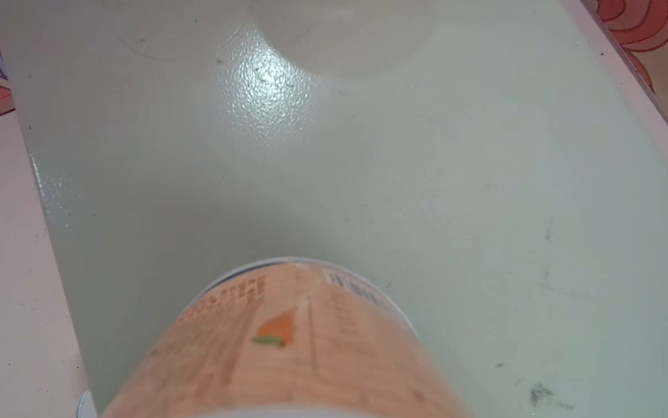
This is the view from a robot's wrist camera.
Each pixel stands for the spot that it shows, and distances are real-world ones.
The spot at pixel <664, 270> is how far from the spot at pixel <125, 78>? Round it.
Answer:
They're about 0.20 m apart.
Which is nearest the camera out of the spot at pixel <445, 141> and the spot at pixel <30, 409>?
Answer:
Closer: the spot at pixel <445, 141>
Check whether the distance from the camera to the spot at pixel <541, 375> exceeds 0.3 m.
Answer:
no
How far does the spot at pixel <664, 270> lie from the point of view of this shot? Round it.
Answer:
Estimated at 0.14 m.
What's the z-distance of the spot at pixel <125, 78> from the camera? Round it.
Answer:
Depth: 0.13 m.
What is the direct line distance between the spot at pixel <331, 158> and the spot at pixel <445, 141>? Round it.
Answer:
I'd say 0.04 m.
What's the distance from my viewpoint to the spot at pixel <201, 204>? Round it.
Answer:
Roughly 0.13 m from the viewpoint.
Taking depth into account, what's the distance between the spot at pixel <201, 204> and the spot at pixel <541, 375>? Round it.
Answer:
About 0.12 m, straight-line.
